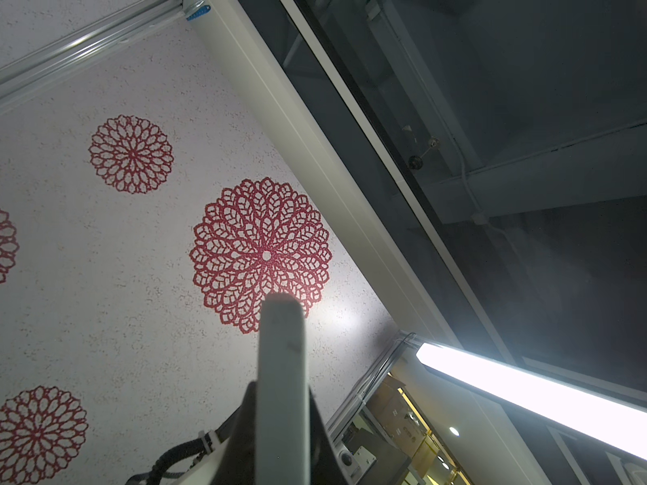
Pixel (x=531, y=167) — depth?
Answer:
176 cm
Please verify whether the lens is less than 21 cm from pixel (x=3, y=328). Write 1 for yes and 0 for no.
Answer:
0
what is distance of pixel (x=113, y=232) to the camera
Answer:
53 cm
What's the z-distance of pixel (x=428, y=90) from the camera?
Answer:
198 cm
